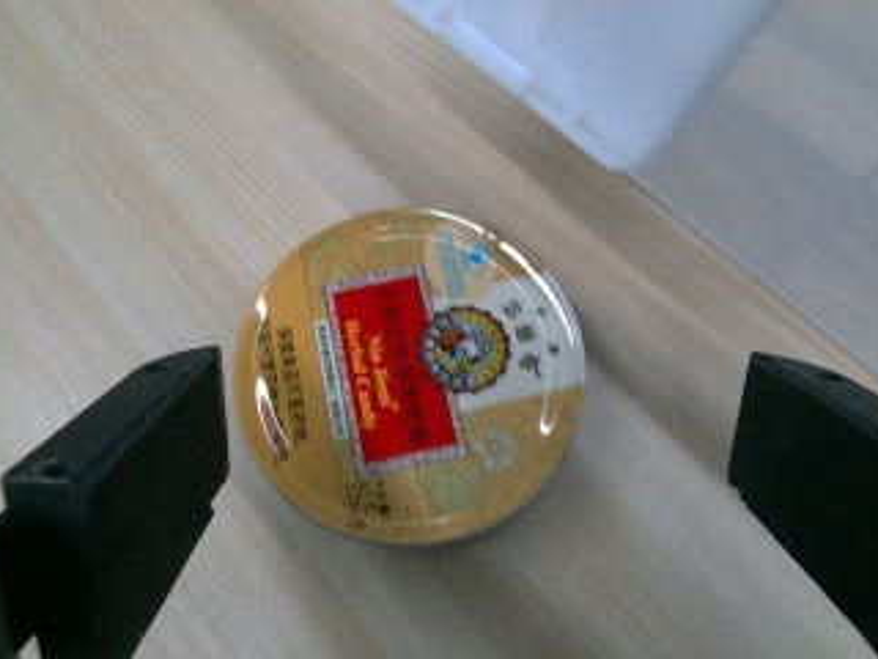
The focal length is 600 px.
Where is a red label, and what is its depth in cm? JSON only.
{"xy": [404, 421], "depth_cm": 11.4}
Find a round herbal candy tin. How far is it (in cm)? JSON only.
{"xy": [410, 377], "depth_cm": 11.7}
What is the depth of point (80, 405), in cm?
14.1
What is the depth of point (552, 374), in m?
0.116
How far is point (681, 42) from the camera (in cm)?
9.0
